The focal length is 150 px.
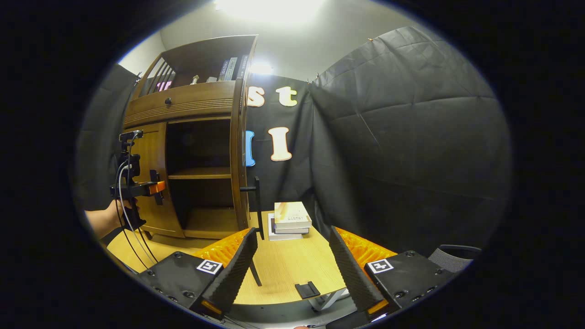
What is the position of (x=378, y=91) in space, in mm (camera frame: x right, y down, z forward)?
(412, -421, 536)

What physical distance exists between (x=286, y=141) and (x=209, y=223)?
975 mm

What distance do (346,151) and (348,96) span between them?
15.86 inches

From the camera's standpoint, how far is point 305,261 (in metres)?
0.46

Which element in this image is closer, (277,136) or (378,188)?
(378,188)

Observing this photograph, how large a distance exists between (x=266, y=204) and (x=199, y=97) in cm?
109.2

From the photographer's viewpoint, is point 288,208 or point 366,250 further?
point 288,208

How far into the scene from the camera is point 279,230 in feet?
2.00

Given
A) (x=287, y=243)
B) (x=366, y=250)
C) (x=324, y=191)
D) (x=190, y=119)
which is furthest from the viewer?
(x=324, y=191)

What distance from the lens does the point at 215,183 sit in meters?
0.74

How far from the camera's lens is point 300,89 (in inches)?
53.76

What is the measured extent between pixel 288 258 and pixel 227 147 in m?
0.67

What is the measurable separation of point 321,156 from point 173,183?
3.413 ft

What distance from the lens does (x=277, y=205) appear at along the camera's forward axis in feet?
2.78

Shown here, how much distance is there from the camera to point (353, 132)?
2.530ft

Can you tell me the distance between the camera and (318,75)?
4.039 feet

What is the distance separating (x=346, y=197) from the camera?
35.42 inches

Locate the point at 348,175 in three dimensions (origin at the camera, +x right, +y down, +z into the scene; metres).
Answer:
(0.350, 0.055, 0.878)

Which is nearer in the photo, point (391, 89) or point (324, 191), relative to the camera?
point (391, 89)

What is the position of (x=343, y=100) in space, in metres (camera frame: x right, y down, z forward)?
(0.329, -0.510, 0.841)

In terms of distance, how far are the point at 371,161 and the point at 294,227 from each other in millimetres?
525

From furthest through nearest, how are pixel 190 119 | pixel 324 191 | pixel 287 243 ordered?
pixel 324 191, pixel 287 243, pixel 190 119

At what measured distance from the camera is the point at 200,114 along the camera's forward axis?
37.2 cm
